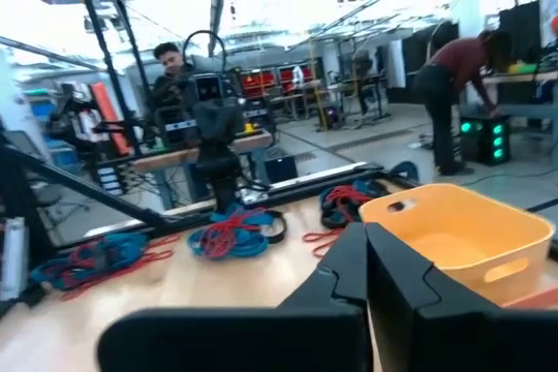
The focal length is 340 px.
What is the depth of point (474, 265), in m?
0.29
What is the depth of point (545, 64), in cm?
305.9
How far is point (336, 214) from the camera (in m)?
0.61
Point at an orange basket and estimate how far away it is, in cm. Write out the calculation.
Position in the image: (484, 239)
Edge pixels: (389, 195), (541, 271)
Size in pixels = √((541 - 389)² + (271 - 195)²) = 170 px
Real size ≈ 21.0 cm
Depth = focal length · real size / size in pixels = 340 · 21.0 / 170 = 42.0 cm
